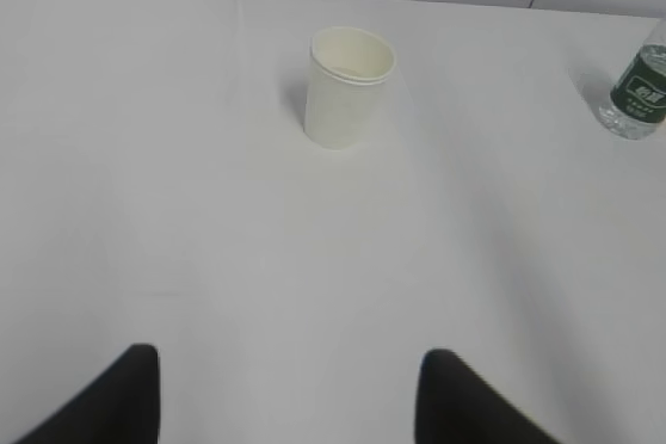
From the fingertips, the distance to the paper cup located at (351, 59) comes to 42.7 centimetres.
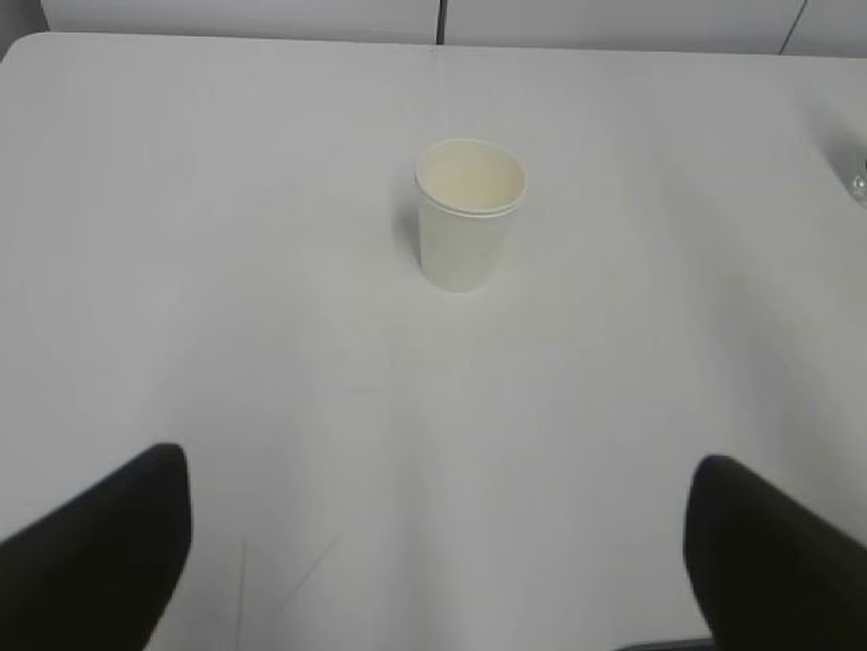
From the fingertips, the distance to the paper cup located at (470, 183) comes to 33.5 centimetres.
